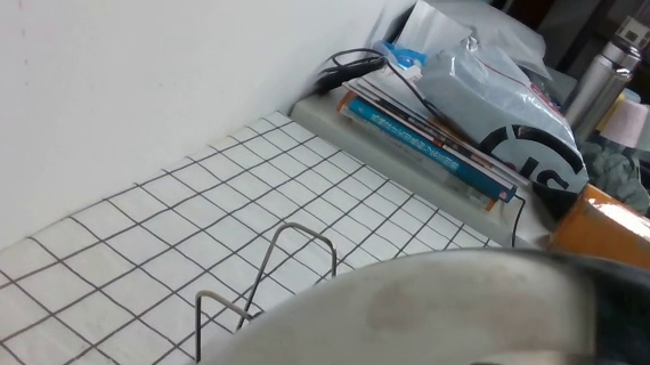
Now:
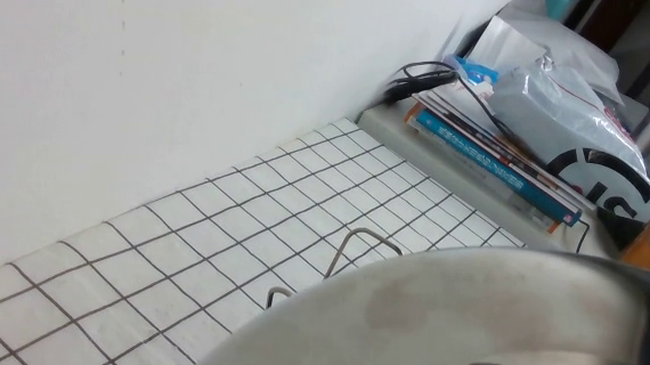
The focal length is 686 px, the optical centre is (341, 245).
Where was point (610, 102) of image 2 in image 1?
[538, 77]
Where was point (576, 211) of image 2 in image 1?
[511, 187]
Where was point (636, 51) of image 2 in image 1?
[563, 25]
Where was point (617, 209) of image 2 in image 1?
[550, 182]
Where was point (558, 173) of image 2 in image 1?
[490, 152]
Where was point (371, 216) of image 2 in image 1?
[308, 208]
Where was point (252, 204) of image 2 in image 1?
[185, 206]
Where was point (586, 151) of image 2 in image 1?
[516, 127]
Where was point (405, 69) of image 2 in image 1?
[334, 58]
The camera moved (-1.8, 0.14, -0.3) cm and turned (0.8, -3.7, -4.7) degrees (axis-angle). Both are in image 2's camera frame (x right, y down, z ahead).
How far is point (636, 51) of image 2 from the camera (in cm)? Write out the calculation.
In image 1: (563, 25)
Lens distortion: small
Corrected for the turn = (563, 25) rotated by (-0.8, 3.7, 4.7) degrees = (629, 51)
Shift in x = 629 − 636 = -7 px, too small to triangulate
Estimated depth ≈ 255.1 cm
